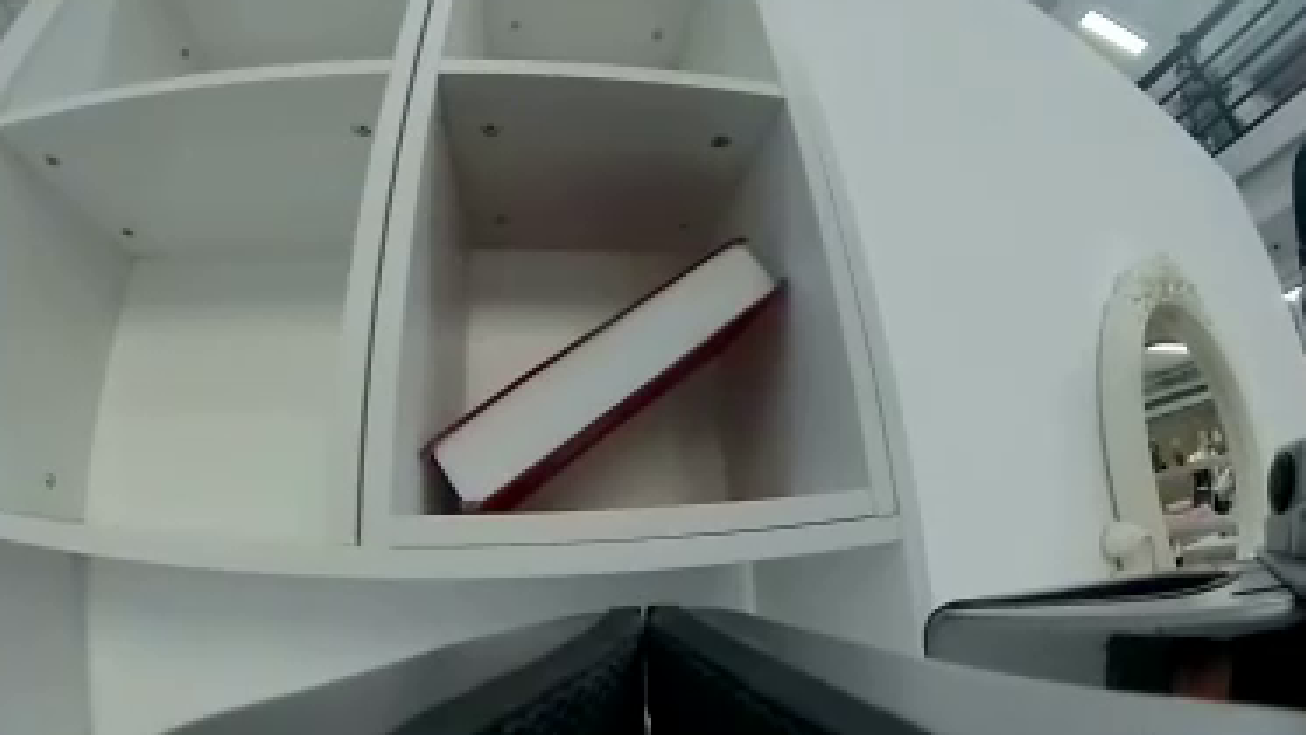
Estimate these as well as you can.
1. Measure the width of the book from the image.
60 millimeters
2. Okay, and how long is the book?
261 millimeters
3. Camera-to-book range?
332 millimeters
